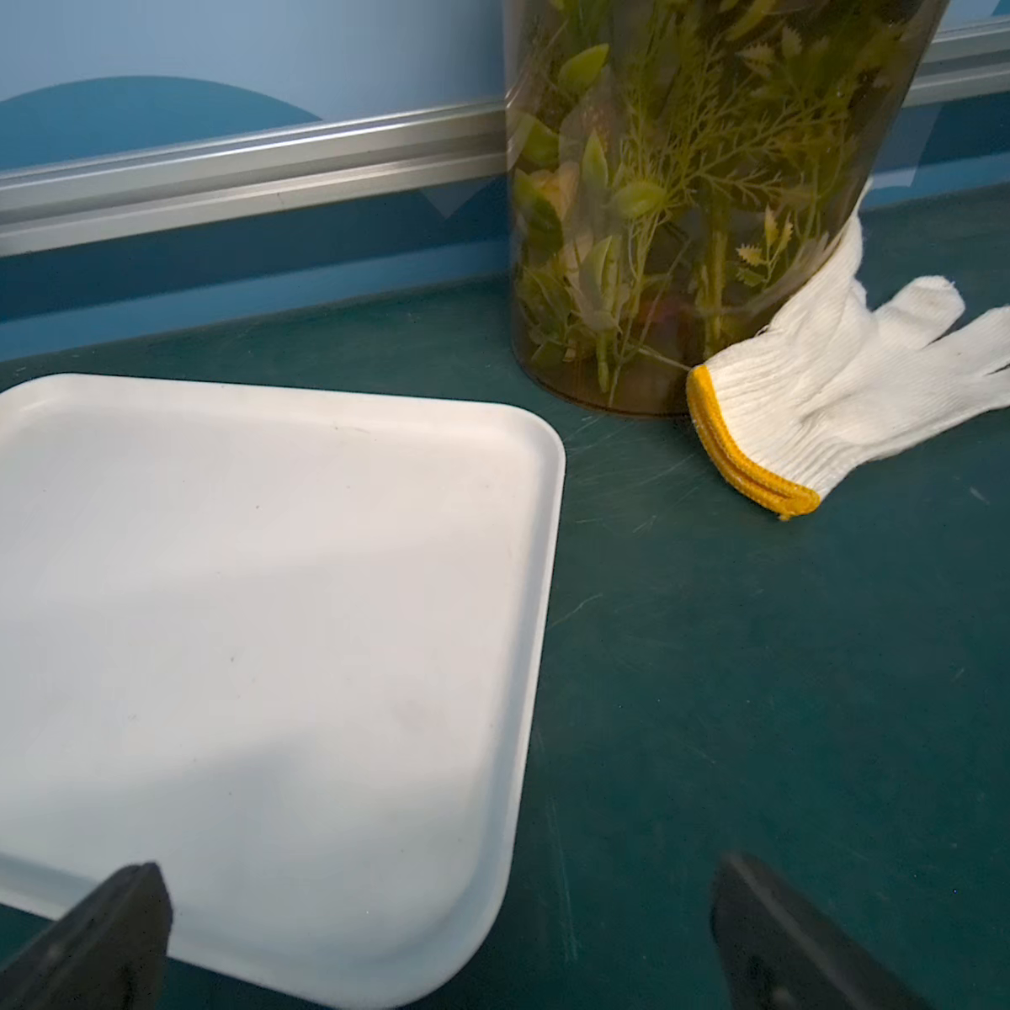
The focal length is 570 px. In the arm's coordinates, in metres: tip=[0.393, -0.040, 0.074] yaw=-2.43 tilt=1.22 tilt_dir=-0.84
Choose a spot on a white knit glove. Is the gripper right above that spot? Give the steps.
White knit glove: pixel (847, 384)
Spot straight below the gripper: (460, 943)
Error right in the image ≈ 0.183 m
Error up in the image ≈ 0.197 m
Image right, in the arm's axes = (cos(yaw), sin(yaw)) = (cos(-2.43), sin(-2.43)) = (-0.757, -0.653)
Image up, in the arm's axes = (-sin(yaw), cos(yaw)) = (0.653, -0.757)
Move = error right × image right + error up × image up = 0.183 × (-0.757, -0.653) + 0.197 × (0.653, -0.757) = (-0.010, -0.269) m
New position = tip + move = (0.393, -0.040) + (-0.010, -0.269) = (0.383, -0.309) m
Distance to move = √((-0.010)² + (-0.269)²) = 0.269 m
Lined up (within 0.02 m)? 0.269 ≥ 0.02, so no
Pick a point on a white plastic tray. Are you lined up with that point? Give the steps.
White plastic tray: pixel (167, 629)
Spot straight below the gripper: (460, 943)
Error right in the image ≈ -0.107 m
Error up in the image ≈ 0.095 m
Image right, in the arm's axes = (cos(yaw), sin(yaw)) = (cos(-2.43), sin(-2.43)) = (-0.757, -0.653)
Image up, in the arm's axes = (-sin(yaw), cos(yaw)) = (0.653, -0.757)
Move = error right × image right + error up × image up = -0.107 × (-0.757, -0.653) + 0.095 × (0.653, -0.757) = (0.143, -0.002) m
New position = tip + move = (0.393, -0.040) + (0.143, -0.002) = (0.536, -0.042) m
Distance to move = √(0.143² + (-0.002)²) = 0.143 m
Lined up (within 0.02 m)? 0.143 ≥ 0.02, so no
